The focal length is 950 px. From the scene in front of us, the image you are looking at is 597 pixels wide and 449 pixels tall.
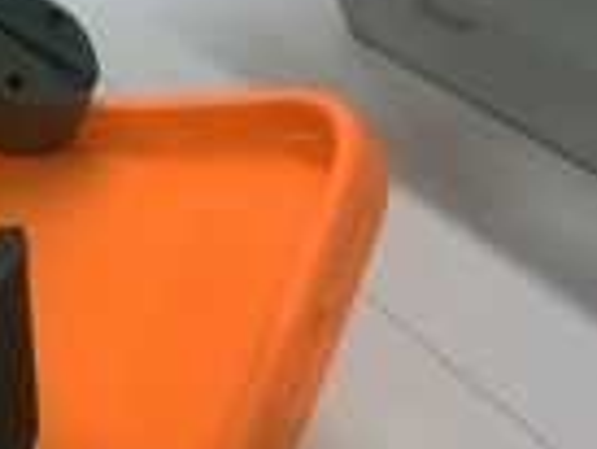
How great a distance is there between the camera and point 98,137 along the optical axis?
0.175 m

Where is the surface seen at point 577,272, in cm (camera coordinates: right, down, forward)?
(6.0, 1.0, 20.6)

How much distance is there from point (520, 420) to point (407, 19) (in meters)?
0.100

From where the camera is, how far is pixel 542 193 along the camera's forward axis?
0.722 ft

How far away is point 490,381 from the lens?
199mm

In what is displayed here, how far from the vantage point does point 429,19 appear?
0.738 feet

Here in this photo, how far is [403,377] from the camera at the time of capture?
0.674 ft

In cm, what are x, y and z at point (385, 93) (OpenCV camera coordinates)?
(2.3, -3.5, 25.3)

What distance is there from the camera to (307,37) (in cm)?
27.5

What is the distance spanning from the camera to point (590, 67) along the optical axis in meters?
0.188

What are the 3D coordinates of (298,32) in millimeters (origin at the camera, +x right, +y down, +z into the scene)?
(0, -56, 278)

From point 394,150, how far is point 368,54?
0.036 m

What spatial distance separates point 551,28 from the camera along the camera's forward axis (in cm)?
18.8

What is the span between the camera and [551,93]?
0.680 feet
